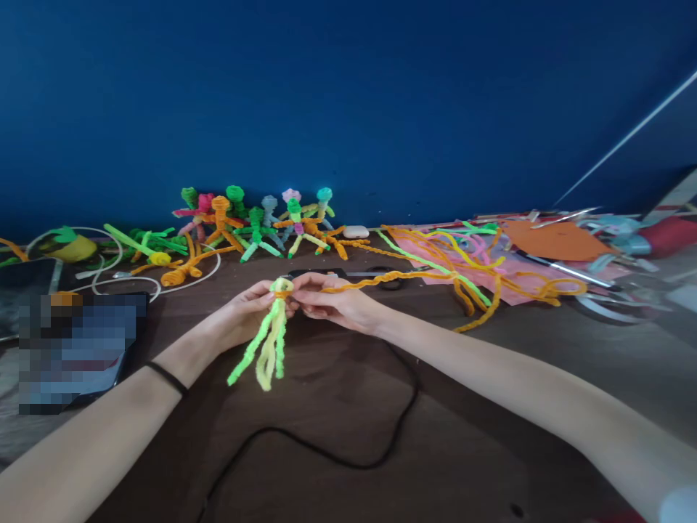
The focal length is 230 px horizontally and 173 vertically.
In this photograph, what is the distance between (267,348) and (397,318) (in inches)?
5.47

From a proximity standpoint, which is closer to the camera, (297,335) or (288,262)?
(297,335)

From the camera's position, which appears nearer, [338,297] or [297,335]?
[338,297]

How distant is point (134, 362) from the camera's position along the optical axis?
20.7cm

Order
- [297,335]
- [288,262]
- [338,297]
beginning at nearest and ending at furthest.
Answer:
[338,297]
[297,335]
[288,262]

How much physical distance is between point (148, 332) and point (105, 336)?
4.9cm

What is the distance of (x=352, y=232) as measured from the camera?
0.487m

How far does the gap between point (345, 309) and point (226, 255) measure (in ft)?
0.894

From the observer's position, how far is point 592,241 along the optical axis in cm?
54.2

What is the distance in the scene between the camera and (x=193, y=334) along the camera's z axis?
0.703 feet

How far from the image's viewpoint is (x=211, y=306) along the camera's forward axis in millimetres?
295

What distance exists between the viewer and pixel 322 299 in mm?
241

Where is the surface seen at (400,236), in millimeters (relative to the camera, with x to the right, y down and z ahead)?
(102, -68, 513)

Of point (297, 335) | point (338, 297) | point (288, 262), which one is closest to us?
point (338, 297)

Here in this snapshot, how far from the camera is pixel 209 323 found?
223 mm

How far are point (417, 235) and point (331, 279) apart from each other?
29.5cm

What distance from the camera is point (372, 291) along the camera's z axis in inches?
14.66

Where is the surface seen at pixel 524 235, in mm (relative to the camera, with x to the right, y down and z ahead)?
(343, -68, 543)

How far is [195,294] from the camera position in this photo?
30.8cm

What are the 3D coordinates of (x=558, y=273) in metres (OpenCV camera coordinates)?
(0.347, 0.029, 0.470)

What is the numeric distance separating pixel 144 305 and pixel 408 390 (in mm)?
354

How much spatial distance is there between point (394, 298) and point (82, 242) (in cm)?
50.8
